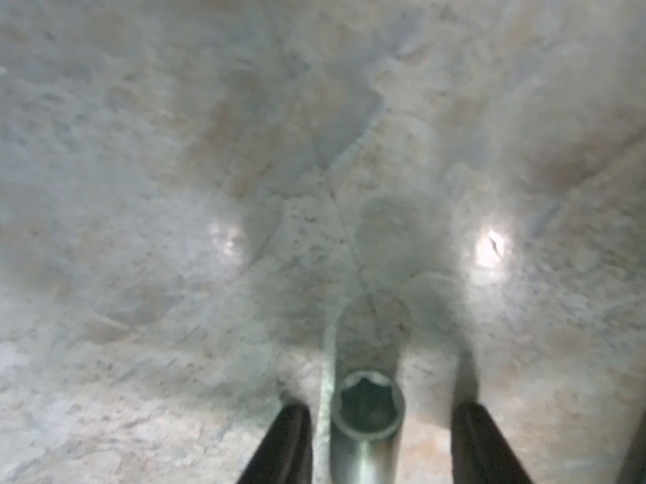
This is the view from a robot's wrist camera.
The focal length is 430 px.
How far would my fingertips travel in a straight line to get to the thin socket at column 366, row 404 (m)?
0.02 m

